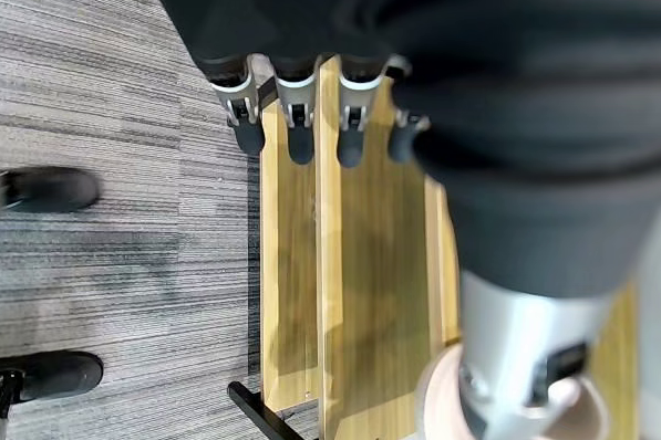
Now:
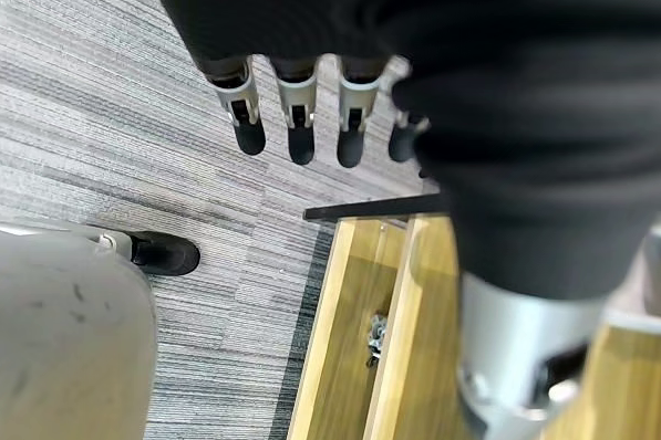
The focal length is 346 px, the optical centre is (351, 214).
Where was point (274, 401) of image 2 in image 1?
[244, 299]
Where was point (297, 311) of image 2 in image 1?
[245, 215]
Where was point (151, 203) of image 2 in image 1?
[59, 128]
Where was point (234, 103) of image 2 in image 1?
on the gripper
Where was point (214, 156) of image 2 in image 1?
[115, 71]
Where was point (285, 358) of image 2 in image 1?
[245, 260]
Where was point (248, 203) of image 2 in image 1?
[167, 117]
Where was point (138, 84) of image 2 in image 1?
[9, 4]
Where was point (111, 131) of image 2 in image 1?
out of view
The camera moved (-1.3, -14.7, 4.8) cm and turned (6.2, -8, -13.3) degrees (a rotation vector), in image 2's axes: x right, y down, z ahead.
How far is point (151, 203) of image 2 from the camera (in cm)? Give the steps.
In image 1: (59, 128)
Lens distortion: small
Corrected for the turn = (59, 128) rotated by (-6.2, 8, 13.3) degrees = (159, 121)
Shift in y = 121 - 203 = -82 px
Pixels from centre = 121 - 214 = -93 px
Depth = (focal length * move down - pixels from centre * move ahead) / shift = (346 * (-14.7) - (-93) * 4.8) / (-82) = (-5086.2 - (-446.4)) / (-82) = -4639.8 / (-82) = 56.6 cm
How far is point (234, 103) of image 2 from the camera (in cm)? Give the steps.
In image 1: it moves with the camera, so can't triangulate
Depth by eye ~ 14.4 cm
